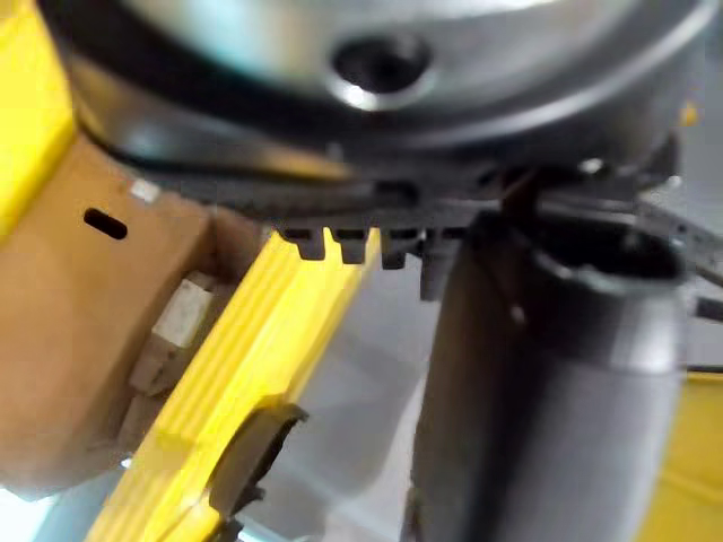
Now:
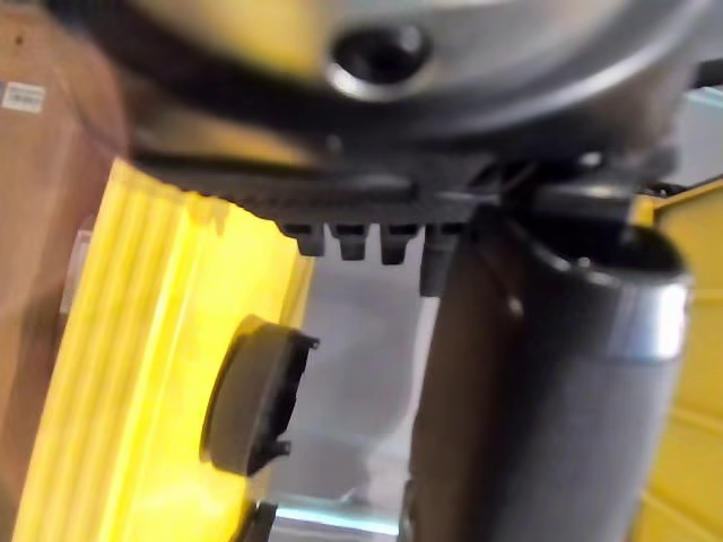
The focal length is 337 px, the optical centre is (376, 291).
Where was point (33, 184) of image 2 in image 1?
[168, 245]
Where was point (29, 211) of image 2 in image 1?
[159, 261]
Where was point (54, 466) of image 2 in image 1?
[153, 442]
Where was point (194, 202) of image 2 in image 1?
[268, 330]
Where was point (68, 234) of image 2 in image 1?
[176, 280]
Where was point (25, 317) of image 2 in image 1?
[130, 326]
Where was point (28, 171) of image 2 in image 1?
[168, 236]
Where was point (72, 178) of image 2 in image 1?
[192, 248]
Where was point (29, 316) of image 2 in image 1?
[133, 326]
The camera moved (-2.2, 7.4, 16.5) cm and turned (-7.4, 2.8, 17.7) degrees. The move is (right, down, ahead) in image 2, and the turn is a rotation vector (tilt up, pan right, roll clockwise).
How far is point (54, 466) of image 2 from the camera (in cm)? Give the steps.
Same point in image 1: (153, 442)
Lens distortion: small
Corrected for the turn = (153, 442) rotated by (7.4, -2.8, -17.7) degrees = (192, 456)
Shift in x = 192 - 54 = 138 px
Pixels from centre = 192 - 376 = -184 px
Depth = (focal length * move right - pixels from centre * move ahead) / shift = (337 * (-2.2) - (-184) * 16.5) / 138 = (-741.4 - (-3036)) / 138 = 2294.6 / 138 = 16.6 cm
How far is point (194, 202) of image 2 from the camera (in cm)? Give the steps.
Same point in image 1: (268, 330)
Lens distortion: small
Corrected for the turn = (268, 330) rotated by (7.4, -2.8, -17.7) degrees = (262, 321)
Shift in y = 321 - 202 = 119 px
Pixels from centre = 321 - 291 = 30 px
Depth = (focal length * move down - pixels from centre * move ahead) / shift = (337 * 7.4 - 30 * 16.5) / 119 = (2493.8 - 495) / 119 = 1998.8 / 119 = 16.8 cm
